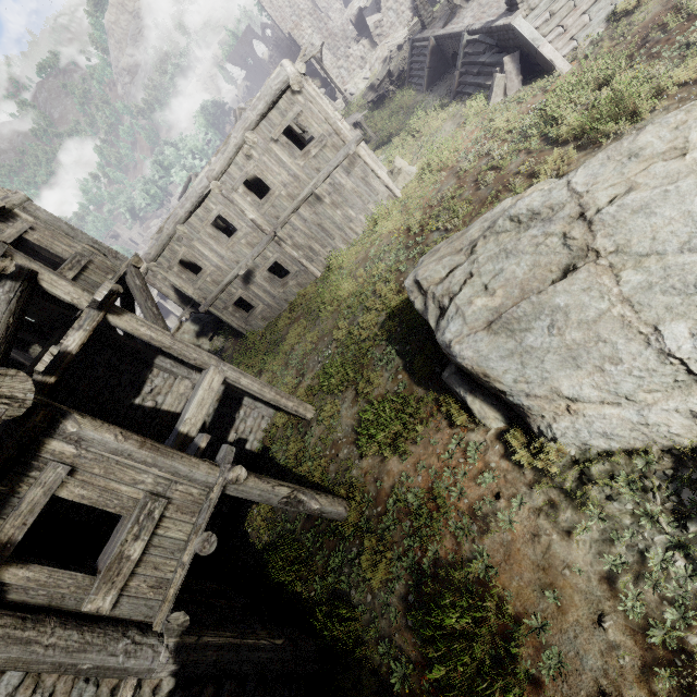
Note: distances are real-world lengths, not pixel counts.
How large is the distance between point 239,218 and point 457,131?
29.5 ft

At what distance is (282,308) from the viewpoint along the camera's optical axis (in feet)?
53.3

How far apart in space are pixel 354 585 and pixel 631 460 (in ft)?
16.4

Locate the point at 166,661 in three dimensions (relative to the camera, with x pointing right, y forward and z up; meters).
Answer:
(-2.35, 4.49, -4.03)

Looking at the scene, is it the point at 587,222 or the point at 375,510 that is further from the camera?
the point at 375,510

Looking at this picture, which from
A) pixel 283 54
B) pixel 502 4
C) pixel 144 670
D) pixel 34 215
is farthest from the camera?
pixel 283 54

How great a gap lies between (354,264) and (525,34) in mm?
8728

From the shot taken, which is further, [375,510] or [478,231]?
[375,510]

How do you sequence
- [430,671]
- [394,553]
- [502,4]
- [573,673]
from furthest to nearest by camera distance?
[502,4] → [394,553] → [430,671] → [573,673]

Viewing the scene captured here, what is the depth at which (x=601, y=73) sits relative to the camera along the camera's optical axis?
9.27m

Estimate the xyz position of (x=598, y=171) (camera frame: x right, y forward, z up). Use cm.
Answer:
(338, 471, 239)

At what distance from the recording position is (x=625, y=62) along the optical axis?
29.4 ft

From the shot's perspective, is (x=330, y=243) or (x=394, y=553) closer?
(x=394, y=553)

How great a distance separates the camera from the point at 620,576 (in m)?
4.11

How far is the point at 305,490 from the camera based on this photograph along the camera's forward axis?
665 centimetres

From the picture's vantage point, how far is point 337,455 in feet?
28.1

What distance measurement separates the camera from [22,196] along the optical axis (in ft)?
27.7

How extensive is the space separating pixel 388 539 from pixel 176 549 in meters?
3.47

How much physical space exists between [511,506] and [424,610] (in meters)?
1.99

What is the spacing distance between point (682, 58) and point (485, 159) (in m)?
4.50

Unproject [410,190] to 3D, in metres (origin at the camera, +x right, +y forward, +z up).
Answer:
(2.30, 13.05, 5.94)

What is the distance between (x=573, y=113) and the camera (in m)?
8.72

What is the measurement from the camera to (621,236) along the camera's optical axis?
4.42 m
